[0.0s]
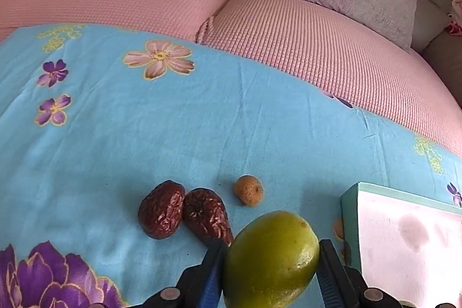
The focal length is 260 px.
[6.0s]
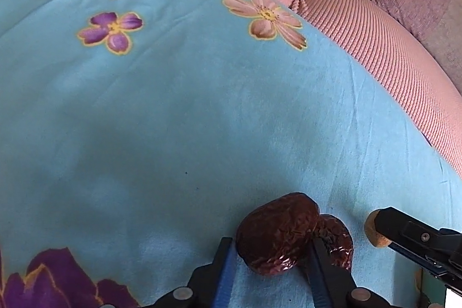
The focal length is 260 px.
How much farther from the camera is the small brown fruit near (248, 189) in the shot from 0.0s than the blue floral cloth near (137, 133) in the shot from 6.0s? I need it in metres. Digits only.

0.093

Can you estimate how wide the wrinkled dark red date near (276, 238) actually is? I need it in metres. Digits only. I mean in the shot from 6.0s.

0.043

